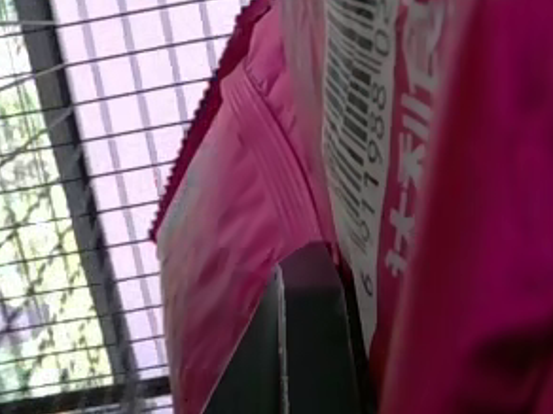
[request] Which one is deeper in the image, pixel <252, 169> or pixel <370, 267>? Reply in plain English.
[reply] Of pixel <370, 267> and pixel <252, 169>, the one sitting further away is pixel <252, 169>.
[request] Quick sanity check: pixel <389, 210> more than 20 centimeters out from the camera? True or false?
[reply] False
[request] Give the depth of pixel <339, 335> relative to the camera. Reply in plain English.
[reply] Pixel <339, 335> sits 7.6 centimeters from the camera.
[request] Please determine how far apart pixel <370, 267> and pixel <389, 210> are. Reply in plain English.
[reply] Pixel <370, 267> and pixel <389, 210> are 0.8 centimeters apart.
[request] In this picture, how far from the camera is pixel <387, 61>? Reply in plain English.
[reply] Pixel <387, 61> has a depth from the camera of 6.8 centimeters.
[request] Where along the depth axis is pixel <383, 17>, counting from the camera? Reply in plain English.
[reply] The depth of pixel <383, 17> is 6.8 centimeters.
[request] How far does pixel <292, 388> lie from the point of view of this shot? Reply in plain English.
[reply] Relative to the camera, pixel <292, 388> sits at a depth of 7.1 centimeters.
[request] Quick check: how far is pixel <252, 169> from pixel <292, 388>? Reply in plain English.
[reply] The actual distance between pixel <252, 169> and pixel <292, 388> is close to 6.1 centimeters.
